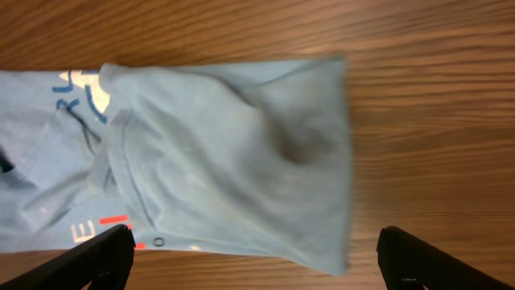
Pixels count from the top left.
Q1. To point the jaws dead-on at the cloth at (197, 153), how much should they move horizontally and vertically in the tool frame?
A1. 2.2 inches to the left; 1.7 inches down

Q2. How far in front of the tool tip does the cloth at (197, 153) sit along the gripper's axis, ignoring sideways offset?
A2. approximately 6.1 inches

